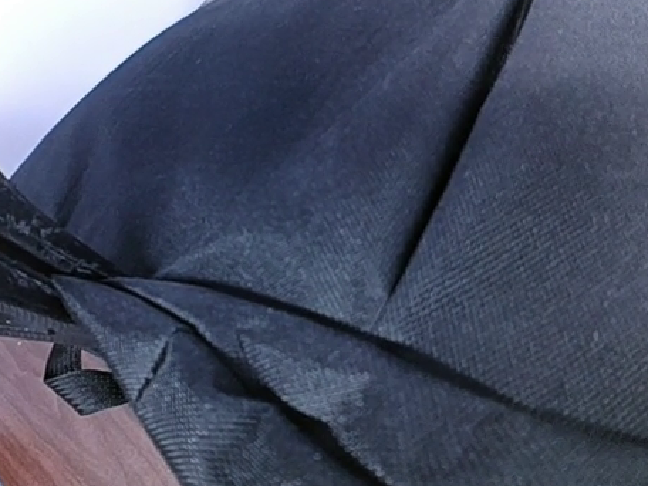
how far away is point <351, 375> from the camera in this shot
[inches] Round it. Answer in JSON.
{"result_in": 2}
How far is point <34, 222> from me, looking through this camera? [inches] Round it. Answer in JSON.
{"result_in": 4}
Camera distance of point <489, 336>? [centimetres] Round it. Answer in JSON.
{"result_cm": 5}
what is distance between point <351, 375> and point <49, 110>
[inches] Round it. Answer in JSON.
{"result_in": 28}
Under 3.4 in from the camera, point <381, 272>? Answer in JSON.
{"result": true}
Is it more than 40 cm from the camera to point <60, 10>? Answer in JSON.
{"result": true}
